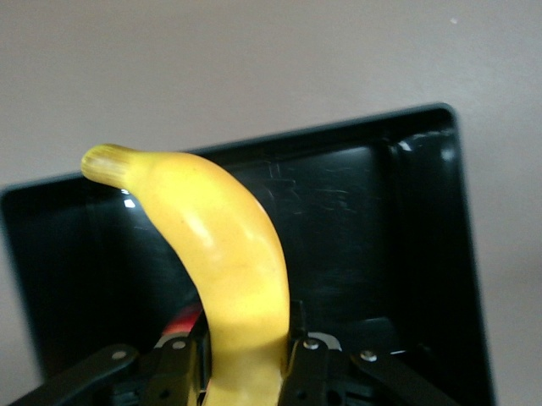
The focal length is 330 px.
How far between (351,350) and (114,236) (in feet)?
0.863

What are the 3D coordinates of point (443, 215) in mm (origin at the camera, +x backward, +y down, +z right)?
(-259, 7, 134)

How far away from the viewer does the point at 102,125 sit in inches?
12.30

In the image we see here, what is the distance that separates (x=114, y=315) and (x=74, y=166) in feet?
0.498

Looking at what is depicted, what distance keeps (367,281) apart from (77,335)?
0.264 meters

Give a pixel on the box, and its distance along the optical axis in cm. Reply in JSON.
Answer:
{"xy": [381, 220], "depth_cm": 32.0}

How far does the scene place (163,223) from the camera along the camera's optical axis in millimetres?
126

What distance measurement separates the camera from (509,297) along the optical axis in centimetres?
32.8

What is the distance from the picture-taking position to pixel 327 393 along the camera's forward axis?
8.9cm

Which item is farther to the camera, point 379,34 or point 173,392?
point 379,34

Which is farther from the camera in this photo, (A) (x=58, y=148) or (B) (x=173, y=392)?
(A) (x=58, y=148)

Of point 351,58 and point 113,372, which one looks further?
point 351,58

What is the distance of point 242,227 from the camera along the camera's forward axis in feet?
0.401

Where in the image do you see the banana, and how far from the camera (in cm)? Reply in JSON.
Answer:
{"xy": [229, 245], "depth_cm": 12.1}

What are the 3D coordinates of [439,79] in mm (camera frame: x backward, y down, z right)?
(-310, -122, 157)

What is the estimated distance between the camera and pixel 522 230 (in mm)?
323

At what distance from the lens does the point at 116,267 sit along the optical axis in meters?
0.324

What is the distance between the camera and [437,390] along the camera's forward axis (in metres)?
0.094

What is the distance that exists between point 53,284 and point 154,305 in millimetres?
96
